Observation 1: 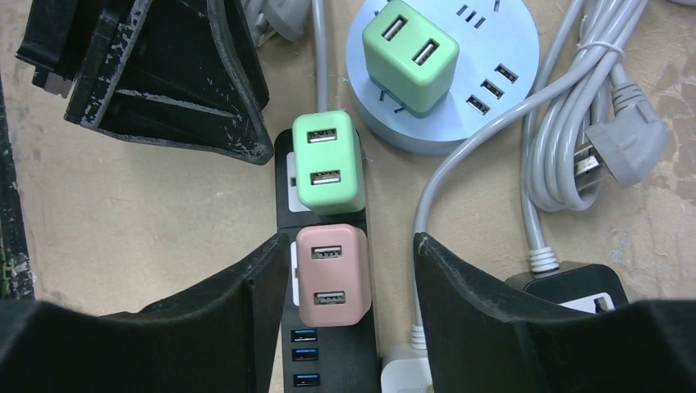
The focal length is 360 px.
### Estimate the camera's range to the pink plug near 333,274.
Approx. 0.141 metres.

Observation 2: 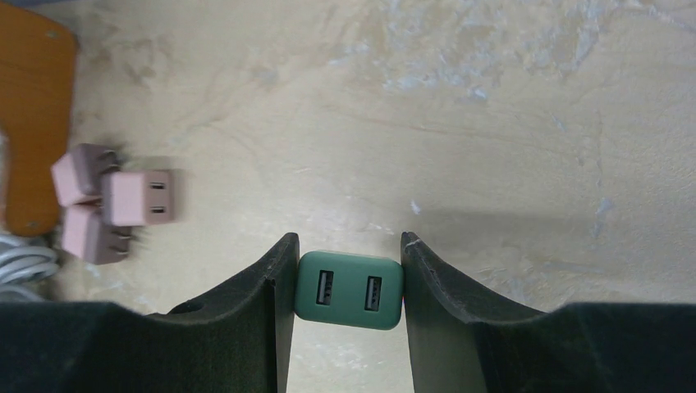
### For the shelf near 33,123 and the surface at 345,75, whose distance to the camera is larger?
The shelf near 33,123.

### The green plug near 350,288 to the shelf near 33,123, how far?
Approx. 0.343 metres.

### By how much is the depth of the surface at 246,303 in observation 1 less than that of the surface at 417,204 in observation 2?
0.110 metres.

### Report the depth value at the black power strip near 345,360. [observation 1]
Approx. 0.177 metres.

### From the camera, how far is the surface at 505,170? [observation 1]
Approx. 0.215 metres.

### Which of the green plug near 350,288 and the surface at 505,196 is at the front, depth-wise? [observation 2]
The green plug near 350,288.

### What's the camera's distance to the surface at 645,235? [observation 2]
Approx. 0.160 metres.

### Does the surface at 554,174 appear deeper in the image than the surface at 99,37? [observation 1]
Yes.

